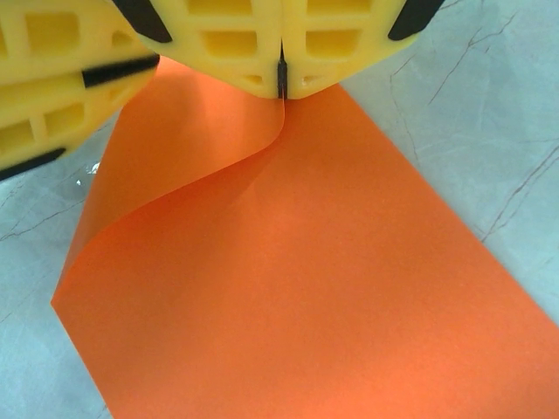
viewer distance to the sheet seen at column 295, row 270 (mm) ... 82
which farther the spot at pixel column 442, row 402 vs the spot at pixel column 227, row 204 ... spot at pixel column 227, row 204
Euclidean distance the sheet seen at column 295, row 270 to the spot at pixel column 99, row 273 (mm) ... 62
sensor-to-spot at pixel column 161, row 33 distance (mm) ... 60
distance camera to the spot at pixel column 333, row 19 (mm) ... 57
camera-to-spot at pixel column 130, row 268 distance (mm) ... 99
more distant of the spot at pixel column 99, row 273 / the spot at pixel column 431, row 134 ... spot at pixel column 99, row 273
